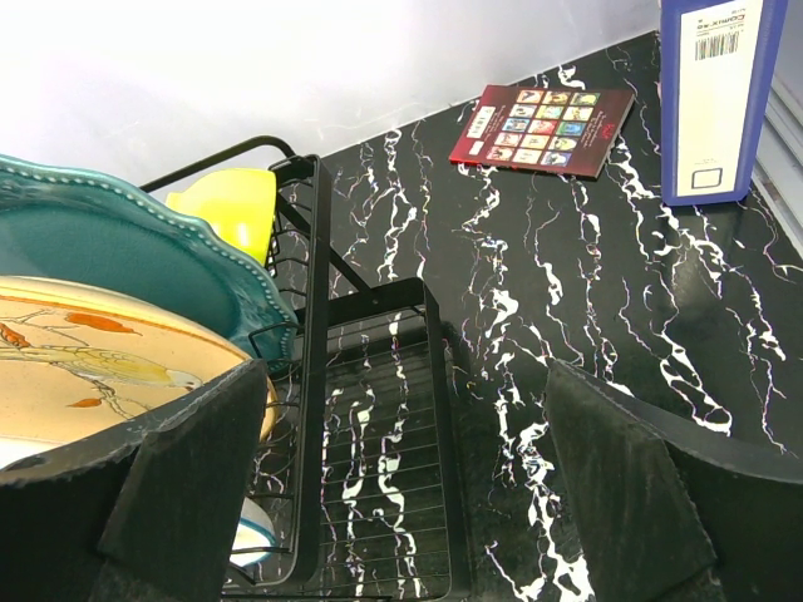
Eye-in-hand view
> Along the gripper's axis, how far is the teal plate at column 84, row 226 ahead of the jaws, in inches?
3.6 in forward.
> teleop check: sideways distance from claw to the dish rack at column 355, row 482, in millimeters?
Something like 47 mm to the left.
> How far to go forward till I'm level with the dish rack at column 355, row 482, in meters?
About 0.096 m.
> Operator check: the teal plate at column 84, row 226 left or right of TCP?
Left, I think.
